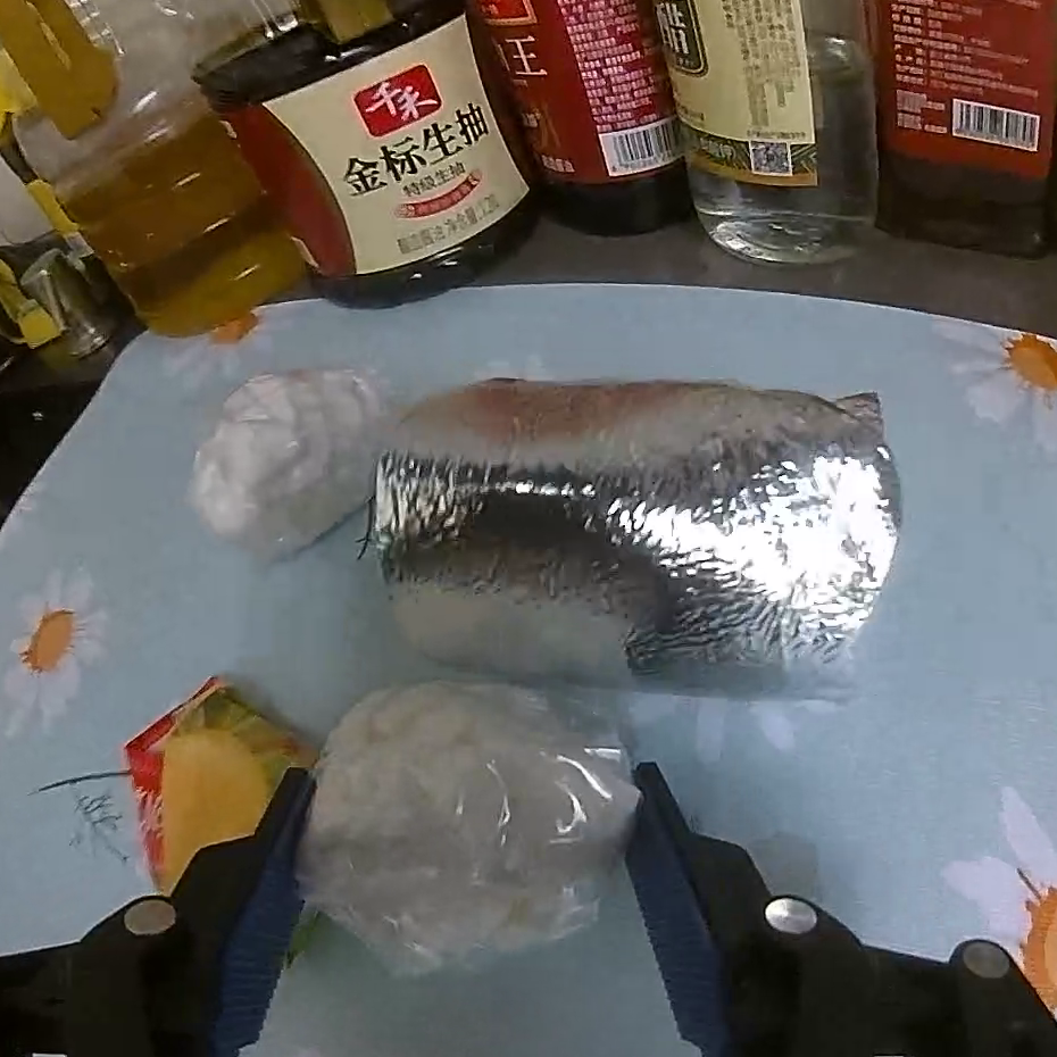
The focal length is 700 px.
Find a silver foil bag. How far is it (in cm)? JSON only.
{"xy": [644, 542], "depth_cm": 9.6}
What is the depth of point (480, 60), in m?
0.175
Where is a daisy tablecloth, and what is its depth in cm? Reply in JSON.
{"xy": [985, 770], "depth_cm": 10.7}
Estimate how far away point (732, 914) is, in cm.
7.6
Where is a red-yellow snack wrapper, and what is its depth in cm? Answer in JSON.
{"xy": [207, 781], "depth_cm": 14.2}
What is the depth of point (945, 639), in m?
0.122
